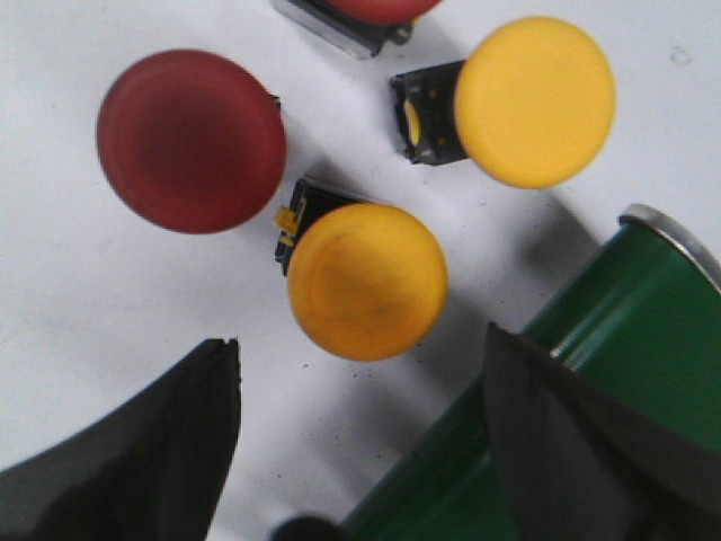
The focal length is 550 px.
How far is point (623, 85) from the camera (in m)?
0.211
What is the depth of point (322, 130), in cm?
19.4
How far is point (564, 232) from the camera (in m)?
0.219
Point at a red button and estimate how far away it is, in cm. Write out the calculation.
Position in the image: (192, 135)
Opposite edges: (97, 141), (285, 141)
Size in pixels = 285 − 97 = 188 px
Physical size ≈ 3.8 cm
Depth = focal length × physical size / size in pixels = 550 × 3.8 / 188 = 11.1 cm
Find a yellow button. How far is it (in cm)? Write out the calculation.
Position in the image: (534, 90)
Opposite edges: (476, 162), (595, 43)
Size in pixels = √((595 − 476)² + (162 − 43)²) = 168 px
Physical size ≈ 3.7 cm
Depth = focal length × physical size / size in pixels = 550 × 3.7 / 168 = 12.1 cm
